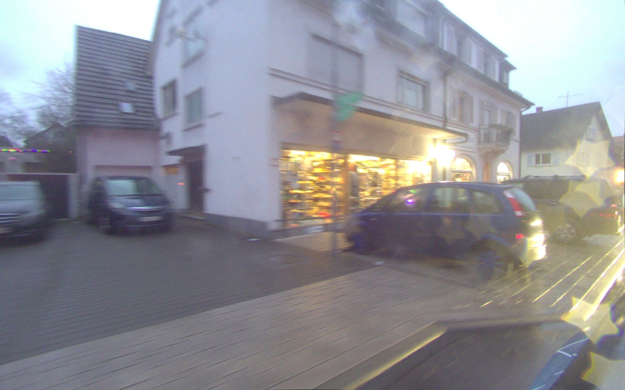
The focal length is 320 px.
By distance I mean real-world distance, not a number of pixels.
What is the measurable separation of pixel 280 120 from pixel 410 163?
9.14 meters

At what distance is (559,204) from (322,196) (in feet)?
24.1

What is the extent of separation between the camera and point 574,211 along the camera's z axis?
8.69m

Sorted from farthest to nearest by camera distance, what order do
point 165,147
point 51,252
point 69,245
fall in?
point 165,147, point 69,245, point 51,252

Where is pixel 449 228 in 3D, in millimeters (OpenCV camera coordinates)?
(2539, 653, 5809)

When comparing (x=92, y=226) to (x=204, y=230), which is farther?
(x=92, y=226)

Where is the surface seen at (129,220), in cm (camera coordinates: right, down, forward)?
(-470, 73, 850)

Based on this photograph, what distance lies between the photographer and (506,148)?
64.1 ft

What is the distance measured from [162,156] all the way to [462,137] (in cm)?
1487

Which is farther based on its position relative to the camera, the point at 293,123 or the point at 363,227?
the point at 293,123

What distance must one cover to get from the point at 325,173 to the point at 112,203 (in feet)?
22.7

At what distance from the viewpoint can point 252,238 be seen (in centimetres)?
867

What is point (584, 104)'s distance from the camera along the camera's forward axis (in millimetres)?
34487

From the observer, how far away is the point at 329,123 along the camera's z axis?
401 inches

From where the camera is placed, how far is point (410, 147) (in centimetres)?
1341

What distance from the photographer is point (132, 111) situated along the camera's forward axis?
596 inches

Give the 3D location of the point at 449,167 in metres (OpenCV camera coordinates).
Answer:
(6.83, -1.09, 15.68)

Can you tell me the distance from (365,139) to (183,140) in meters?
7.38

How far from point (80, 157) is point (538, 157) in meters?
40.7

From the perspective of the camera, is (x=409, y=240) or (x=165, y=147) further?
(x=165, y=147)

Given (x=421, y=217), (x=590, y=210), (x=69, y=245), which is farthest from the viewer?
(x=590, y=210)

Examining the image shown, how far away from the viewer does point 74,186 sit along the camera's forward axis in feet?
44.8

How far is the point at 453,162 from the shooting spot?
628 inches
